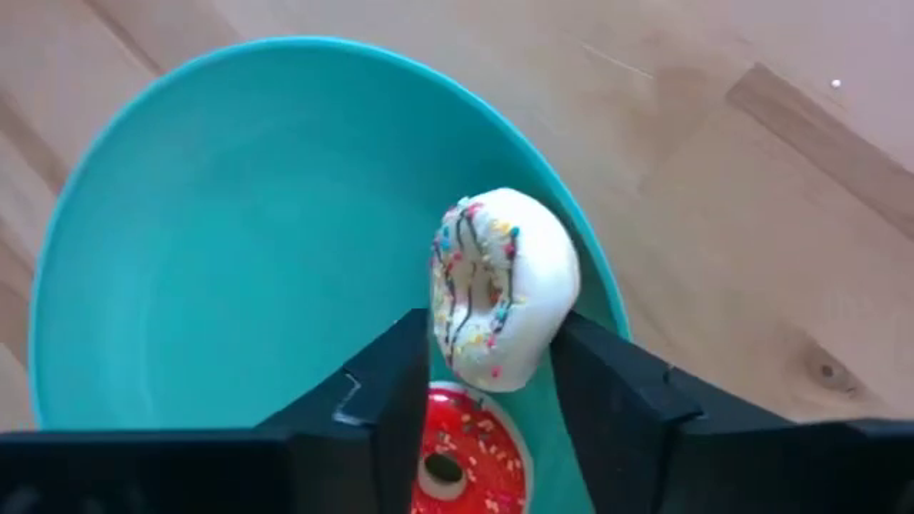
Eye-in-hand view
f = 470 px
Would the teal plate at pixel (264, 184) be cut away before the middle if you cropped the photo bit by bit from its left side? Yes.
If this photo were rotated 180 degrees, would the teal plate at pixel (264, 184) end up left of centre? No.
